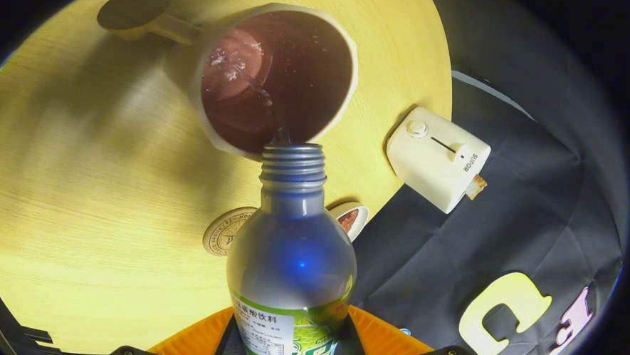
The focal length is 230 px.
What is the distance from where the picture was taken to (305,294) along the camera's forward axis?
3.20 inches

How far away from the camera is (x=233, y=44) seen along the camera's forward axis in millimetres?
167

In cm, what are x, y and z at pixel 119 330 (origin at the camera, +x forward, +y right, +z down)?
(28.1, -46.4, 39.3)

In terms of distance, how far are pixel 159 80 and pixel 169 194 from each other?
0.148 m

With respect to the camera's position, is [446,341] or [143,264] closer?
[143,264]

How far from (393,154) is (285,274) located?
37.1 centimetres

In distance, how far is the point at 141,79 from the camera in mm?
146

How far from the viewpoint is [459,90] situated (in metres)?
0.720

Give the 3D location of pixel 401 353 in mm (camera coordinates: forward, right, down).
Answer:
(71, 44, 88)

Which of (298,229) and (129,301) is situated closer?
(298,229)

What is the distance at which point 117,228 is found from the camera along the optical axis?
0.664 feet

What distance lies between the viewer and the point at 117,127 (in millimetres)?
154

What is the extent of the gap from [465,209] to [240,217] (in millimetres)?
613

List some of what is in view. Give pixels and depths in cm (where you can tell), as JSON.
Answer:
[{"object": "bottle", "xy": [290, 271], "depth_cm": 8.2}, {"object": "bench", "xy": [78, 185]}, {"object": "coaster", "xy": [225, 232], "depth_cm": 32.0}, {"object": "cup", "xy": [276, 79]}]

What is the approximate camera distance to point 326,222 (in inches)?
3.85

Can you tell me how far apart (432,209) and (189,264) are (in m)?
0.632

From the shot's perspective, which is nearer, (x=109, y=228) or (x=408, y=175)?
(x=109, y=228)

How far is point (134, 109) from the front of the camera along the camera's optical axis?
15.8 cm
